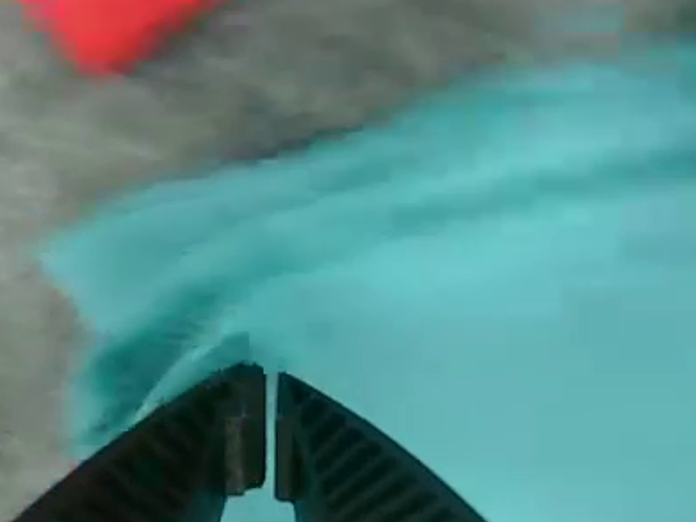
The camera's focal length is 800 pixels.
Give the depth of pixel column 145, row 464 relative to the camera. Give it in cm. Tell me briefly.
The estimated depth of pixel column 145, row 464 from the camera is 10.6 centimeters.
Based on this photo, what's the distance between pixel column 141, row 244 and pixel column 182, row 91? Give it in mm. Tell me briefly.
Taking depth into account, pixel column 141, row 244 and pixel column 182, row 91 are 28 millimeters apart.
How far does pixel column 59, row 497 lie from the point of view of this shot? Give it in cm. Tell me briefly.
The estimated depth of pixel column 59, row 497 from the camera is 9.5 centimeters.
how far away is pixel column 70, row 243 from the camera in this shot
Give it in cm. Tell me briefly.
The range from the camera to pixel column 70, row 243 is 14.5 centimeters.
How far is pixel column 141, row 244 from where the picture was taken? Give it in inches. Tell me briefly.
The distance between the lens and pixel column 141, row 244 is 5.5 inches.
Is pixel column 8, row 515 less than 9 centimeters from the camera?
No.
